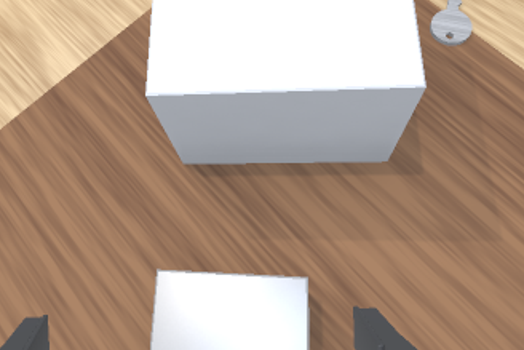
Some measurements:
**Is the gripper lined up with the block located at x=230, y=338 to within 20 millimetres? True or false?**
False

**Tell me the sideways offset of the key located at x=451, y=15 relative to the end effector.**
135 millimetres right

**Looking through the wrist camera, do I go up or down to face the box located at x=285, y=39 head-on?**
Up

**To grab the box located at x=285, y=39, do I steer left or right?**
Right

